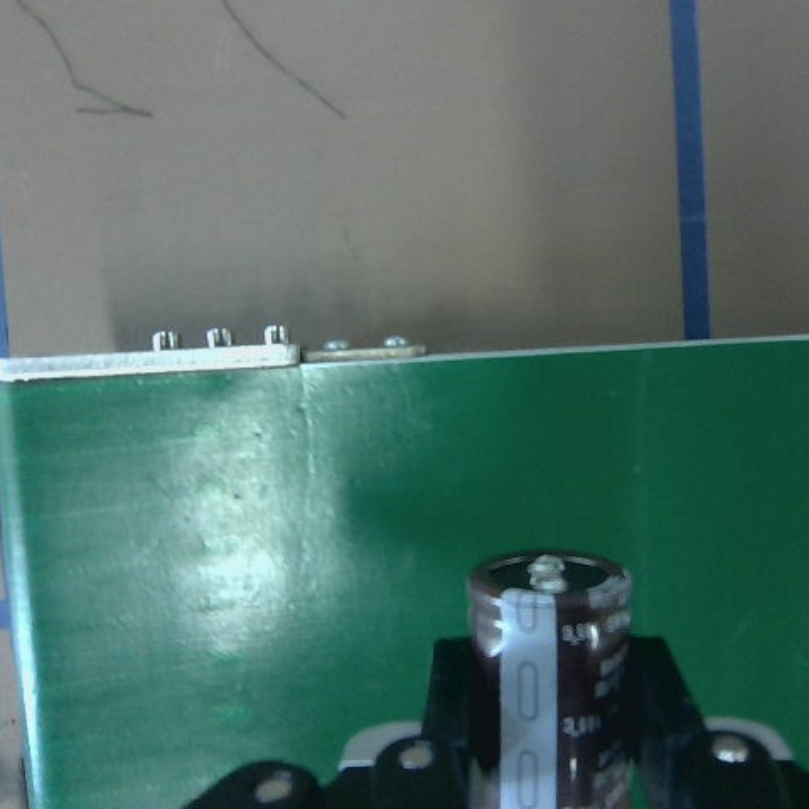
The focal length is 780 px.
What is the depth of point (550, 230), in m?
0.277
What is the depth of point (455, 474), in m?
0.207
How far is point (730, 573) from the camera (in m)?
0.216
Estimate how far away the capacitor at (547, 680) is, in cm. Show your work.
Actual size ≈ 2.6 cm
Endpoints: (474, 680), (622, 680)
Size in the image = 622 − 474 = 148 px
Depth = focal length × actual size / size in the image = 780 × 2.6 / 148 = 13.7 cm
